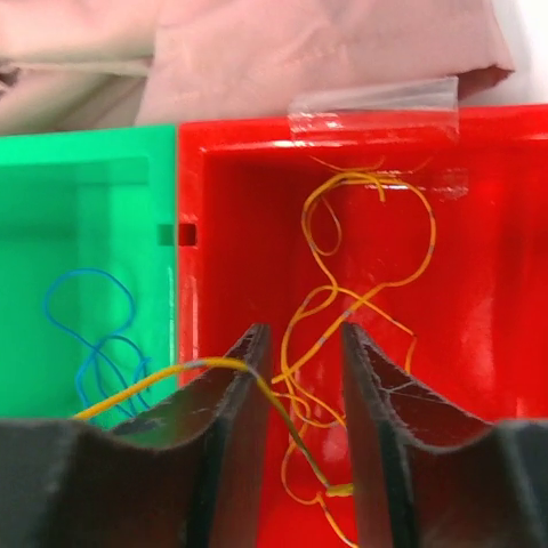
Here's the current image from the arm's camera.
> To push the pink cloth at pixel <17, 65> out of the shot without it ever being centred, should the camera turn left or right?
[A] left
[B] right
[B] right
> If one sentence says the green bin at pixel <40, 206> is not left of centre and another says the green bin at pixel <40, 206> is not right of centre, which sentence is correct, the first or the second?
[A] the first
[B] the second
[B] the second
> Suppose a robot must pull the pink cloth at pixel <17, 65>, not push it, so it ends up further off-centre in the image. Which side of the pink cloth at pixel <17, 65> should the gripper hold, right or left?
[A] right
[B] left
[B] left
